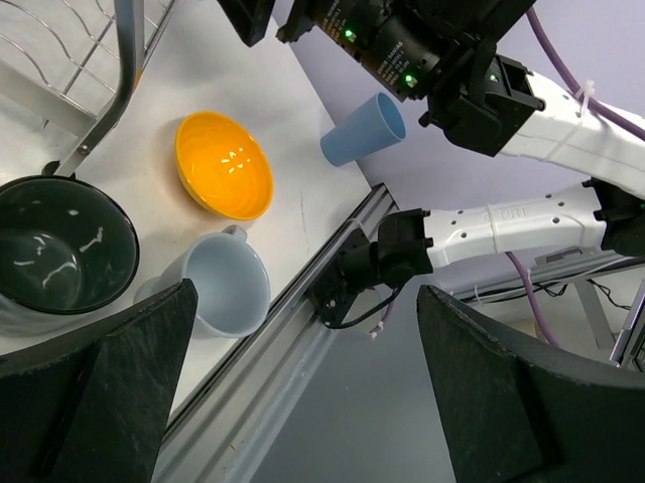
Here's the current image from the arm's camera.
How wide is the blue cup @ column 375, row 126, for grasping purposes?
[A] 7.1 cm
[B] 3.7 cm
[A] 7.1 cm
The orange bowl @ column 223, row 165 — how wide is it in reality?
[A] 12.5 cm
[B] 5.9 cm
[A] 12.5 cm
how big is the blue cup @ column 375, row 126 lengthwise
[A] 14.1 cm
[B] 6.6 cm
[C] 3.1 cm
[D] 1.5 cm
[A] 14.1 cm
ok so the silver dish rack @ column 75, row 55 and the glossy black bowl @ column 68, row 238, which one is further away from the camera in this shot
[A] the silver dish rack
[B] the glossy black bowl
[A] the silver dish rack
